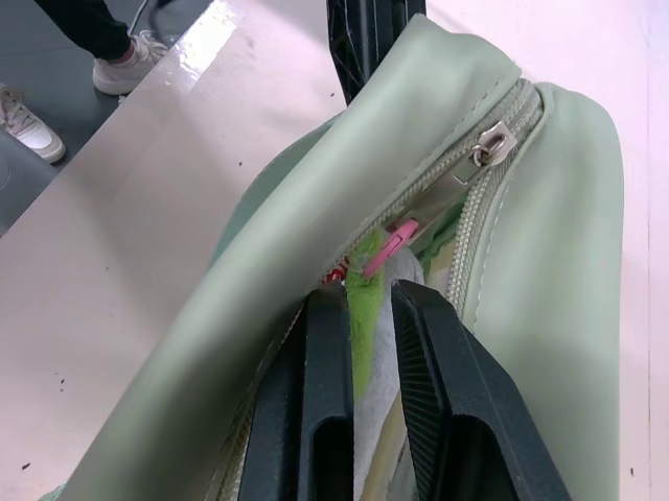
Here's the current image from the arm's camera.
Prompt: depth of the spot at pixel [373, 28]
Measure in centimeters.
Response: 11.3

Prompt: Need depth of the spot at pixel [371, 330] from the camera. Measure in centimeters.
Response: 11.2

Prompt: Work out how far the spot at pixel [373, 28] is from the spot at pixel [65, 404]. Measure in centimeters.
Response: 19.1

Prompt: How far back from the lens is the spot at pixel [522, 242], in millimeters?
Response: 99

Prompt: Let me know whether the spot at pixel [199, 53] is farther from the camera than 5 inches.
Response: yes

